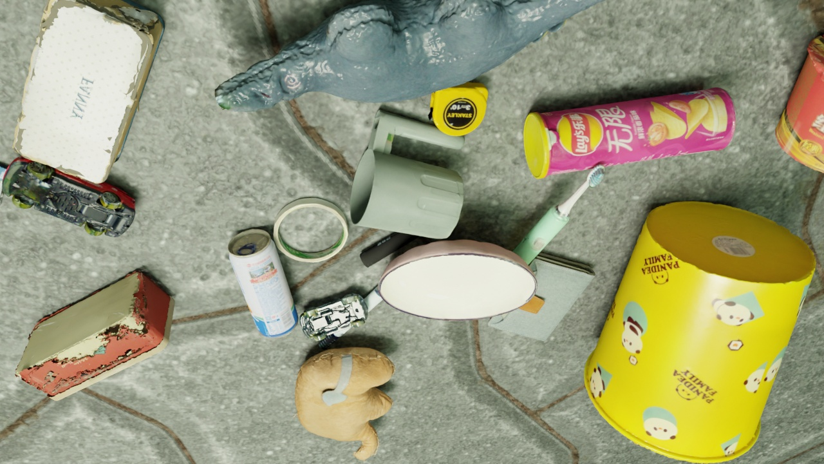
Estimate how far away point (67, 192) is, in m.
0.579
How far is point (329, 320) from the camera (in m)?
0.745
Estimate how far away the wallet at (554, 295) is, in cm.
80.5
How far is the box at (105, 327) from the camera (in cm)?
68.5
